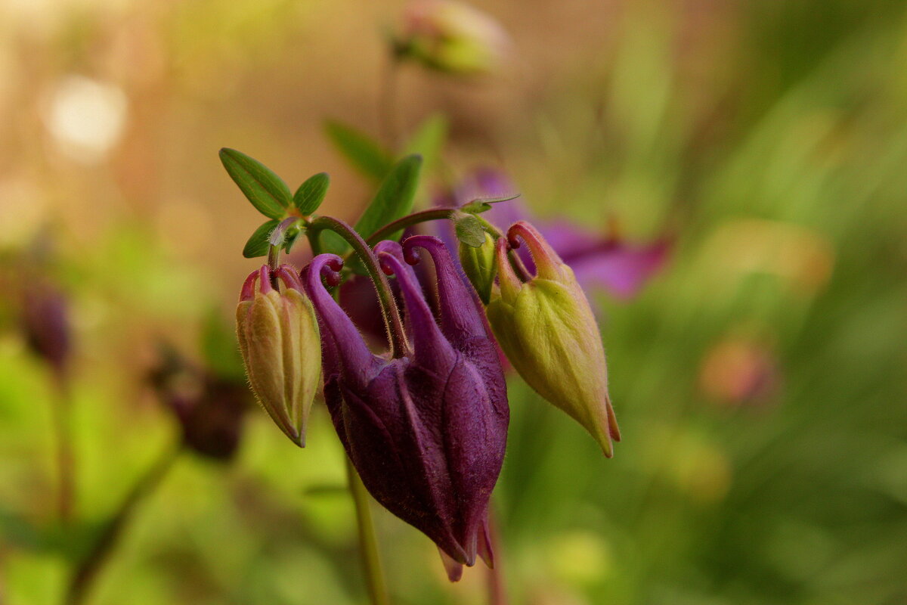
Q: In the real world, how wide is the pale green bud casing at (553,336) (cm)?
A: Roughly 1.1 cm.
Q: Not the length, the width: how wide is the purple columbine flower at (420,401) (cm)?
A: It's about 1.9 cm across.
Q: check: width of the flower cluster < 9 cm?
A: Yes
Q: what length is the pale green bud casing at (553,336)
Measure in cm.
A: I'd say 2.9 cm.
